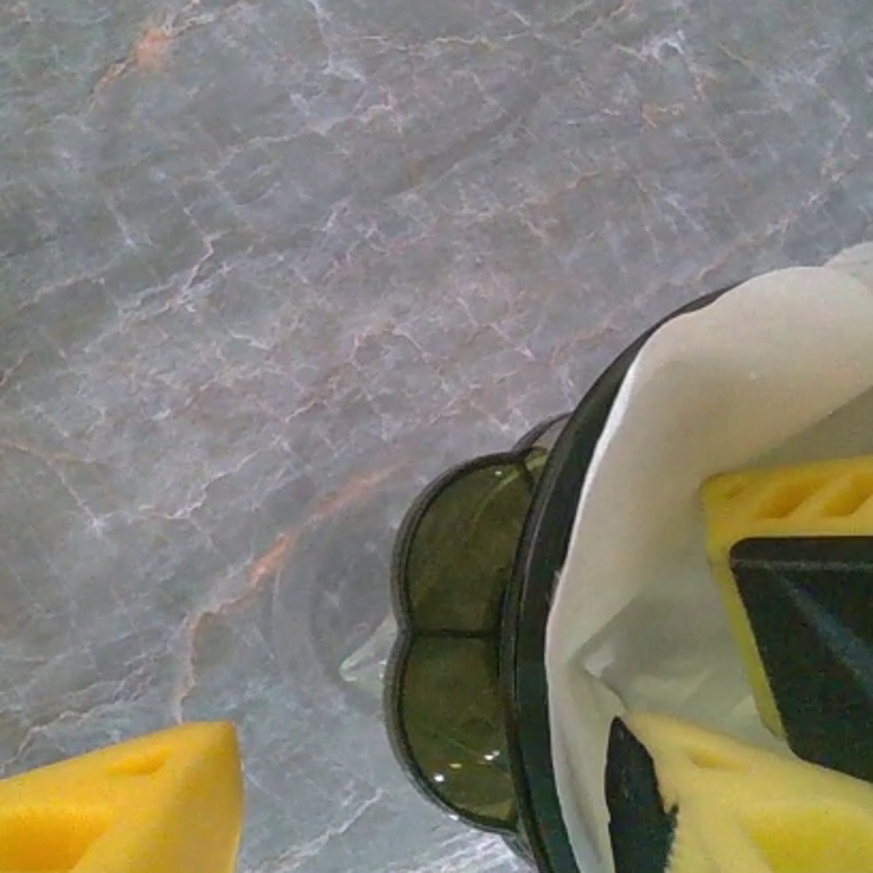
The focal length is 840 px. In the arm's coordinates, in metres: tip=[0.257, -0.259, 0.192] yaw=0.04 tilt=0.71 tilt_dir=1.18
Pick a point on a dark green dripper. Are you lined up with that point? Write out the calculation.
Dark green dripper: pixel (468, 596)
Spot straight below the gripper: (237, 667)
Gap right in the picture ≈ 0.030 m
Gap up in the picture ≈ 0.019 m
Picture right, in the arm's axes = (cos(yaw), sin(yaw)) = (cos(0.04), sin(0.04)) = (0.999, 0.040)
Picture up, in the arm's axes = (-sin(yaw), cos(yaw)) = (-0.040, 0.999)
Move = gap right · picture right + gap up · picture up = 0.030 · (0.999, 0.040) + 0.019 · (-0.040, 0.999) = (0.029, 0.020) m
New position = tip + move = (0.257, -0.259) + (0.029, 0.020) = (0.286, -0.239) m
Distance to move = √(0.029² + 0.020²) = 0.035 m
Lined up (within 0.02 m)? 0.035 ≥ 0.02, so no
